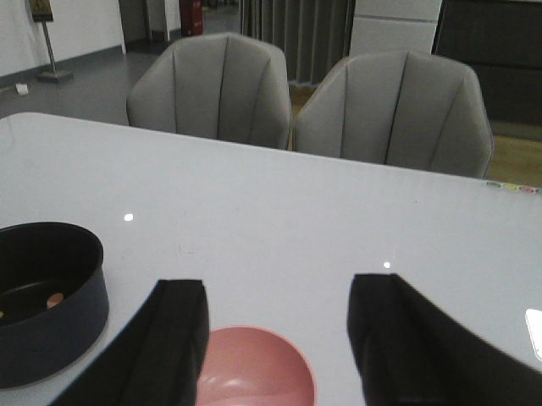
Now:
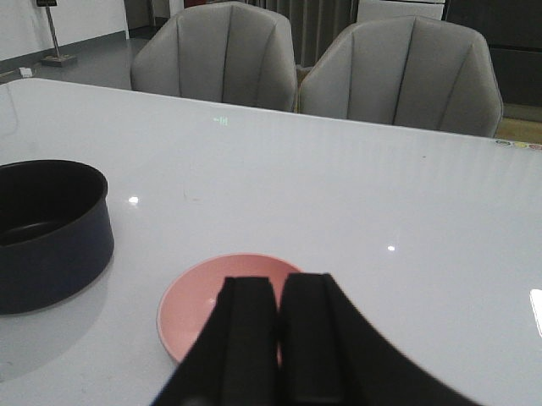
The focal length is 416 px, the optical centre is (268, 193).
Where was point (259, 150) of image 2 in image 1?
[254, 194]
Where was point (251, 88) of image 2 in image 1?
[247, 119]
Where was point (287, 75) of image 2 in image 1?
[282, 109]
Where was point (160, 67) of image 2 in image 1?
[156, 99]
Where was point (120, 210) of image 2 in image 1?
[113, 264]
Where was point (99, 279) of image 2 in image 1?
[95, 346]
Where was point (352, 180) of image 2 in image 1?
[346, 228]
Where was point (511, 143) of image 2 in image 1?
[502, 185]
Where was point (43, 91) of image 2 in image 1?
[40, 128]
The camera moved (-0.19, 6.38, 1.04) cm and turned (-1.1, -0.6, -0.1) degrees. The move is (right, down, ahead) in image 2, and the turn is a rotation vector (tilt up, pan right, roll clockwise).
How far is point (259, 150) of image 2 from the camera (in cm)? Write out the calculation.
In image 1: (254, 194)
Lens distortion: small
Without the rotation = (254, 194) rotated by (1.1, 0.6, 0.1) degrees = (258, 186)
Shift in y = 186 − 150 = 36 px
Pixels from centre = 186 − 193 = -7 px
Depth = (focal length × move down − pixels from centre × move ahead) / shift = (416 × 6.38 − (-7) × 1.04) / 36 = (2654.08 − (-7.28)) / 36 = 2661.36 / 36 = 73.9 cm
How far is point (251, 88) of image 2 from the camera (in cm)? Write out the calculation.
In image 1: (247, 119)
Lens distortion: small
Without the rotation = (247, 119) rotated by (1.1, 0.6, 0.1) degrees = (251, 111)
Shift in y = 111 − 88 = 23 px
Pixels from centre = 111 − 193 = -82 px
Depth = (focal length × move down − pixels from centre × move ahead) / shift = (416 × 6.38 − (-82) × 1.04) / 23 = (2654.08 − (-85.28)) / 23 = 2739.36 / 23 = 119.1 cm
